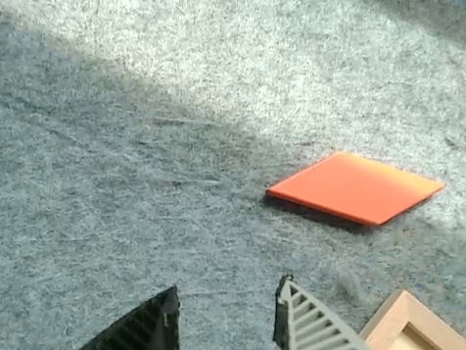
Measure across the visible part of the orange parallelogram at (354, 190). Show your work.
Actual size ≈ 2.6 cm
Edges: (346, 218), (364, 158)
Apparent size = sqrt((364 - 346)^2 + (218 - 158)^2) = 63 px
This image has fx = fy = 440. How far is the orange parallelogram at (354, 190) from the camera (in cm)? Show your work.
Depth = focal length * actual size / apparent size = 440 * 2.6 / 63 = 18.2 cm
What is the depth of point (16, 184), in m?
0.18
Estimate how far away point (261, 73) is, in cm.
19.1
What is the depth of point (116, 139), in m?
0.18
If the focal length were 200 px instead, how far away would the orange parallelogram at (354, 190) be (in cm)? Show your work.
Depth = focal length * actual size / apparent size = 200 * 2.6 / 63 = 8.3 cm
